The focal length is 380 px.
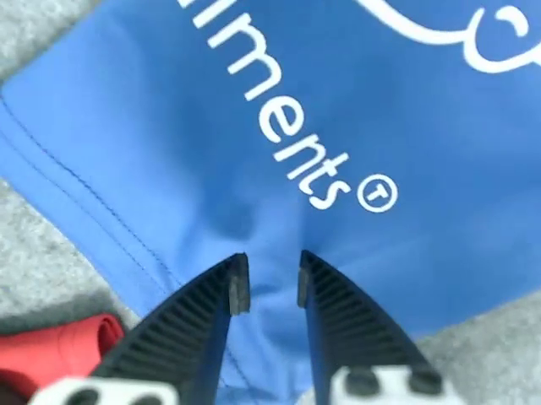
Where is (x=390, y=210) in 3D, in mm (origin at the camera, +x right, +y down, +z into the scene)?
(45, 4, 133)

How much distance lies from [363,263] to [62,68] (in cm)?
11.5

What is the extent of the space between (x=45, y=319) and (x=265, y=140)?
0.113m

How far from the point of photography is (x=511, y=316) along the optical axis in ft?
0.519

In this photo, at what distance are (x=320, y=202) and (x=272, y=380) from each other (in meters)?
0.091

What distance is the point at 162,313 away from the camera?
0.096m

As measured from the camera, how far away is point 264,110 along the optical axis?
0.384ft

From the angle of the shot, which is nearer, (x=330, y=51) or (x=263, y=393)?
(x=330, y=51)

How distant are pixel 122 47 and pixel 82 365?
0.330 ft

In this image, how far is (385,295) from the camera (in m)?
0.147

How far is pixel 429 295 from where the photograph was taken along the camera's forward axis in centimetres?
14.8

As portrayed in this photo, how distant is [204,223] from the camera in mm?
134

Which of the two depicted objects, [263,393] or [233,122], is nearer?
[233,122]

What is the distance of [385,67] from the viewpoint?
0.365ft

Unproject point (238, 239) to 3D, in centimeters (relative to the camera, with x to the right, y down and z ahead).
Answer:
(-0.8, 1.4, 13.7)

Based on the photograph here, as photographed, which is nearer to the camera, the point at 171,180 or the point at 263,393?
the point at 171,180

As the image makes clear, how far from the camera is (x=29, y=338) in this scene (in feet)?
0.440

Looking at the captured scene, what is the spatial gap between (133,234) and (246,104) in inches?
2.37

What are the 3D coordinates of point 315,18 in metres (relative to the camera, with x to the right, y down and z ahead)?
(0.015, -0.049, 0.104)

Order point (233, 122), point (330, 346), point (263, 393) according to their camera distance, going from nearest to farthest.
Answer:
point (330, 346) → point (233, 122) → point (263, 393)

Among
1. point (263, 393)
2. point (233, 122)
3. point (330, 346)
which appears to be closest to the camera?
point (330, 346)

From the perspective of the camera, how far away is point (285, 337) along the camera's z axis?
0.533 ft

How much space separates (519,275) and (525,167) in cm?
4.4
